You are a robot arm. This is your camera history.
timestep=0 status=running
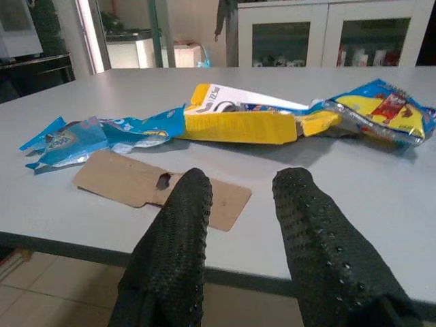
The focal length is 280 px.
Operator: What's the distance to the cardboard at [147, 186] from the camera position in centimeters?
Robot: Roughly 23.0 centimeters.
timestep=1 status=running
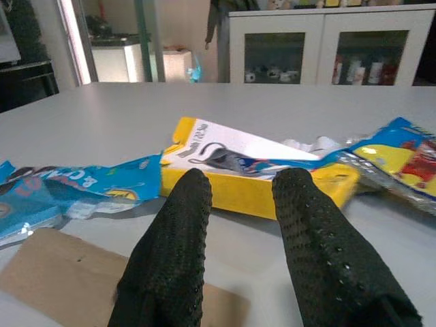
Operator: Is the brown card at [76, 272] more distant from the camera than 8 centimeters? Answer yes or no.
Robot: Yes.
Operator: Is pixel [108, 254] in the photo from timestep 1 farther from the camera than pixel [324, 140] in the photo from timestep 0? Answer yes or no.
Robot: No.
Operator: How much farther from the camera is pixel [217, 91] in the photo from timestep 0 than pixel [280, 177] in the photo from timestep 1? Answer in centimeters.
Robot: 28.6 centimeters.
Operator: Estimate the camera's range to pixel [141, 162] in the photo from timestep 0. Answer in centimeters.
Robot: Roughly 25.9 centimeters.
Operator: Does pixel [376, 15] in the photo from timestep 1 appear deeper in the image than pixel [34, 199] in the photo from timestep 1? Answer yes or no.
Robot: Yes.
